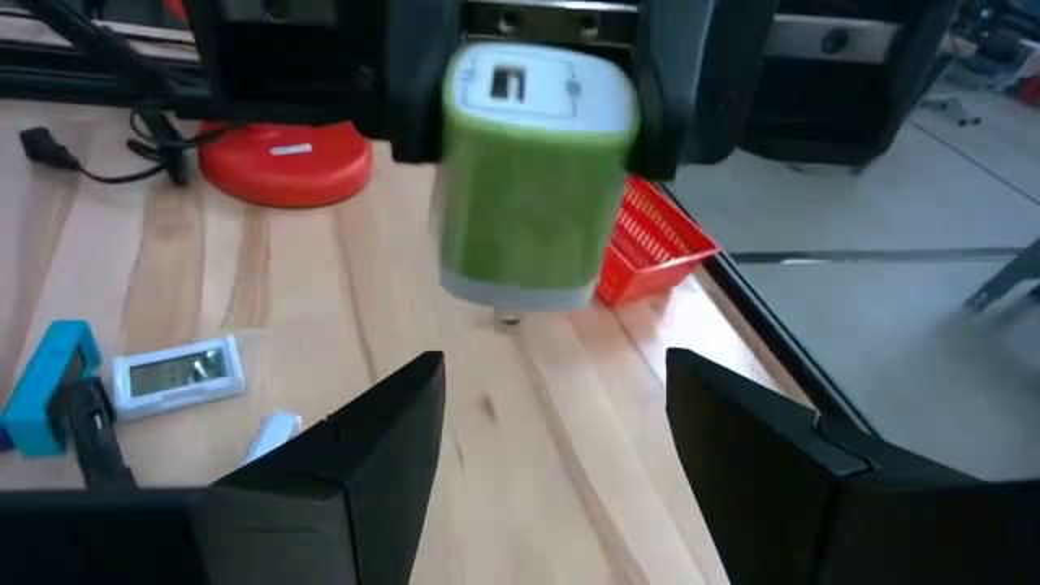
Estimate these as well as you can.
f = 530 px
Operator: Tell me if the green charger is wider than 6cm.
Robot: Nope
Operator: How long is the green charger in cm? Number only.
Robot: 4.1
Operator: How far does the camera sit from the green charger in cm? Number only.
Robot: 7.1
